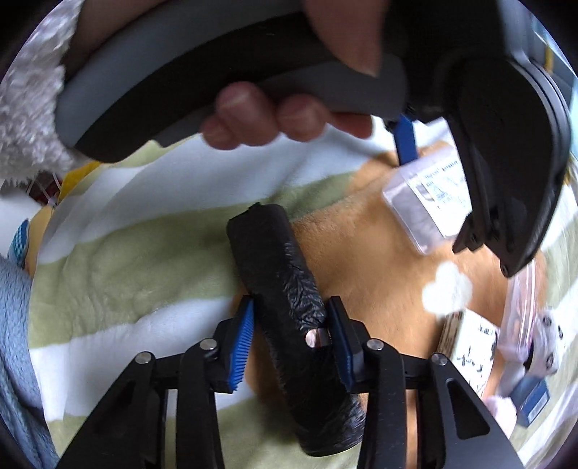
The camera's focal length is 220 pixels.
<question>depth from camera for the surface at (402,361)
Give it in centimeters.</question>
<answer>6.5 centimeters</answer>
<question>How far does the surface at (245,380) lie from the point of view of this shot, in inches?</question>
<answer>4.2 inches</answer>
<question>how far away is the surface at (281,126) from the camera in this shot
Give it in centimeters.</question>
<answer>7.1 centimeters</answer>
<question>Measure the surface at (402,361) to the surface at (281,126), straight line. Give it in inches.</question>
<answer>3.8 inches</answer>
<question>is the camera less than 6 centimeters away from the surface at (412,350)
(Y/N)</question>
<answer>N</answer>
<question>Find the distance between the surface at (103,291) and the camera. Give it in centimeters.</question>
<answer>11.8 centimeters</answer>
